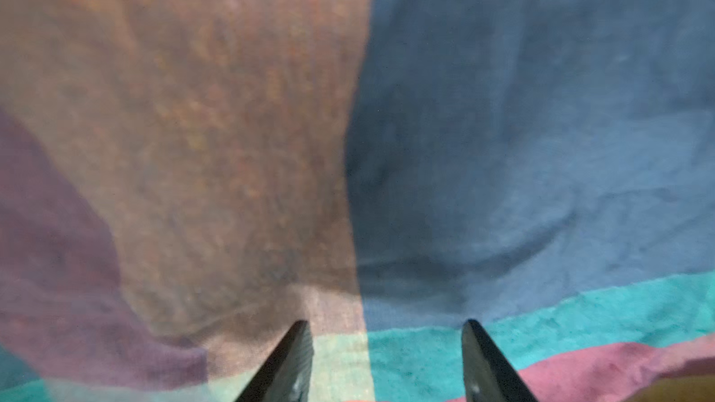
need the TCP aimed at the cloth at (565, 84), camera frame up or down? Up.
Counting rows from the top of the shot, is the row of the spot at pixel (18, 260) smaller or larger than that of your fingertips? Smaller.
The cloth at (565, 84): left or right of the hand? Right.
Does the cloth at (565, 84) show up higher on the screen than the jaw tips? Yes.
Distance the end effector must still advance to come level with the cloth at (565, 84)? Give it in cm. 1.0 cm.
